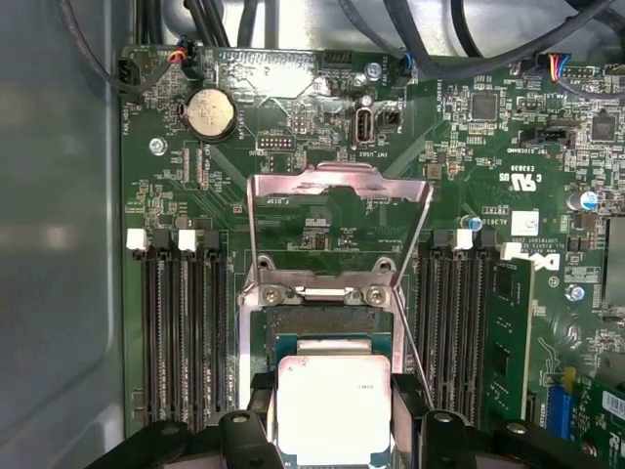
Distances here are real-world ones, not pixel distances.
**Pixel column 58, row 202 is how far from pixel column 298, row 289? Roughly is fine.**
Close to 4 in.

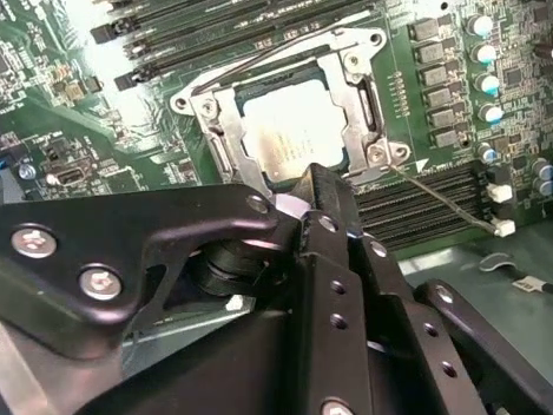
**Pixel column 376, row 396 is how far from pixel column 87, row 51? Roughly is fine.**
Close to 8 in.

